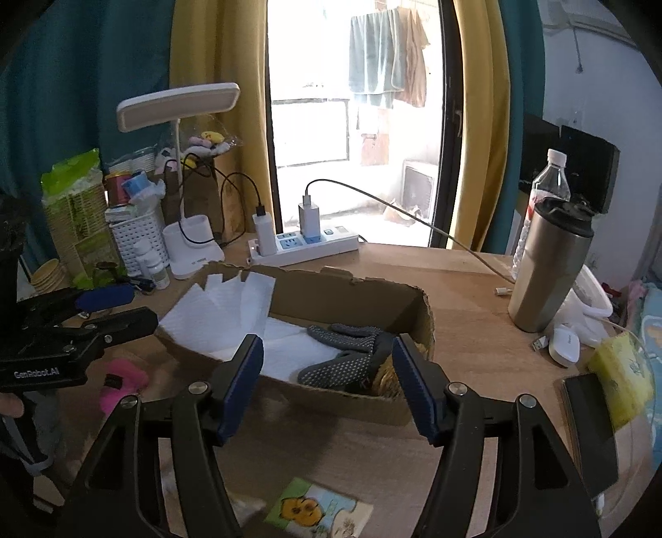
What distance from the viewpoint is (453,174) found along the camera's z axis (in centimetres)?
103.9

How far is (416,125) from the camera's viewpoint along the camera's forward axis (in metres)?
1.406

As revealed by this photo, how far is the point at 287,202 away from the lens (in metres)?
2.119

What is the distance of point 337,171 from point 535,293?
2024mm

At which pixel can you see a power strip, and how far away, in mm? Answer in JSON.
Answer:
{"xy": [306, 248], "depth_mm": 422}

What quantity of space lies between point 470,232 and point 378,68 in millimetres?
1189

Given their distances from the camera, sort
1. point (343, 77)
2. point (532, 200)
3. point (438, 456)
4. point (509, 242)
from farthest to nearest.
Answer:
point (343, 77) → point (509, 242) → point (532, 200) → point (438, 456)

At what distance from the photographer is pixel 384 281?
0.258 meters

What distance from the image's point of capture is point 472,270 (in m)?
0.385

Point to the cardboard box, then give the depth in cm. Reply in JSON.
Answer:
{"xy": [315, 282], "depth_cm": 27.9}

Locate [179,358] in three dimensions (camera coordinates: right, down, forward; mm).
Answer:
(-164, 98, 238)

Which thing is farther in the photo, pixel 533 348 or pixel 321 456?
pixel 533 348

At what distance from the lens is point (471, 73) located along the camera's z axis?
56.2 cm

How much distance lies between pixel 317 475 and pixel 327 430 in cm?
4.5

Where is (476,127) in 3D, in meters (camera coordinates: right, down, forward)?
(0.513, -0.494, 0.664)

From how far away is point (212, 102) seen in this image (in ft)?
0.792

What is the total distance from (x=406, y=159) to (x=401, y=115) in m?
0.330

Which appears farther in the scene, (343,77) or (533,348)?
(343,77)

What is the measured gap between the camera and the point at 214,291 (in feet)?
0.765
